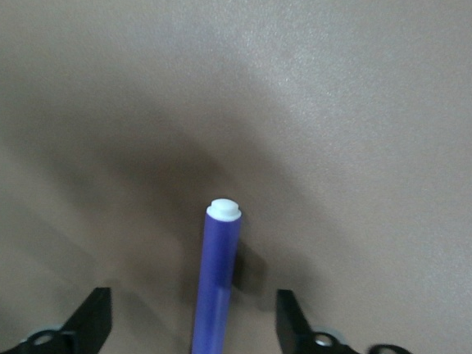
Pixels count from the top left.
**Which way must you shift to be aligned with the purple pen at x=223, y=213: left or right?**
right

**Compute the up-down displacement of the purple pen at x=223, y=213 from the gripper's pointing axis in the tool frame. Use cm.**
5.1 up

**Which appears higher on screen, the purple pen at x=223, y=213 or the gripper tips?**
the purple pen at x=223, y=213

